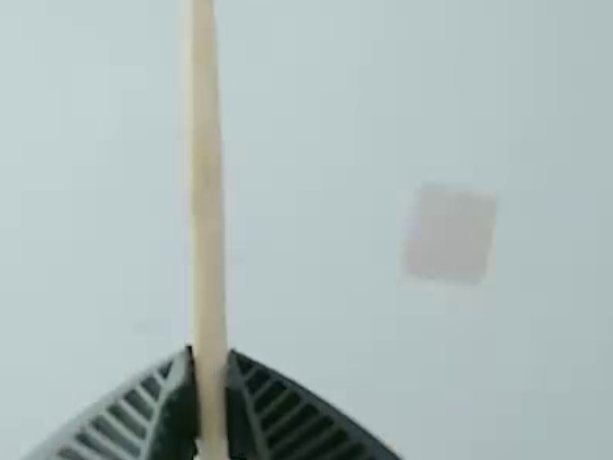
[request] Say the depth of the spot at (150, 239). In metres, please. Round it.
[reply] 0.42 metres
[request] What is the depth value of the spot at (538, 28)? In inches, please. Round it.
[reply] 18 inches
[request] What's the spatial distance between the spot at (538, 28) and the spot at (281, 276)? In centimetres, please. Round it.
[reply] 22 centimetres
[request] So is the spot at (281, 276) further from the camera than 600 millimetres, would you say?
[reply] No
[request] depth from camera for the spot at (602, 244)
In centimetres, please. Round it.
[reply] 47 centimetres
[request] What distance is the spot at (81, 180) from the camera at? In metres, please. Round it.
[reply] 0.41 metres
